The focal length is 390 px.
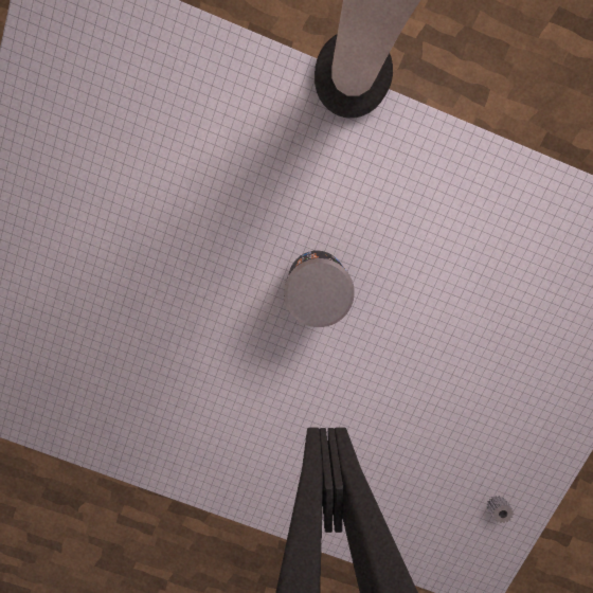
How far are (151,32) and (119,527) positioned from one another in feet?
5.873

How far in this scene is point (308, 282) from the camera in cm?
39.9

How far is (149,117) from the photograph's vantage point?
475mm

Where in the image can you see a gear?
[500,509]

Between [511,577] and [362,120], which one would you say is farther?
[511,577]

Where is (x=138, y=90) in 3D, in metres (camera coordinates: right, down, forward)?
(-0.193, -0.251, 0.470)

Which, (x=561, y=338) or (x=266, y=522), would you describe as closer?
(x=561, y=338)

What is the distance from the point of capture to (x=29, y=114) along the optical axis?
0.478 metres

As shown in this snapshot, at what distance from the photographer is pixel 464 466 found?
55.8 centimetres

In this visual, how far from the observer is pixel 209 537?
1589 mm

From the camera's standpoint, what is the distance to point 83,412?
0.556 m

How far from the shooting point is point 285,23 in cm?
121.0

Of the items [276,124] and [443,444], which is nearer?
[276,124]

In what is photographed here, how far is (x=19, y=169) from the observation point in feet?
1.614

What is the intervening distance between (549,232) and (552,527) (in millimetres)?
1611

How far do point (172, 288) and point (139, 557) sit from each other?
163.5 cm

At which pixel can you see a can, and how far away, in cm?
(318, 289), 40.0 cm

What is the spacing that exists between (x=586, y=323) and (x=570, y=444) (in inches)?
6.96

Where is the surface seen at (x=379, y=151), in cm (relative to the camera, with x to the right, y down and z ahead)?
(10.3, -17.8, 47.6)
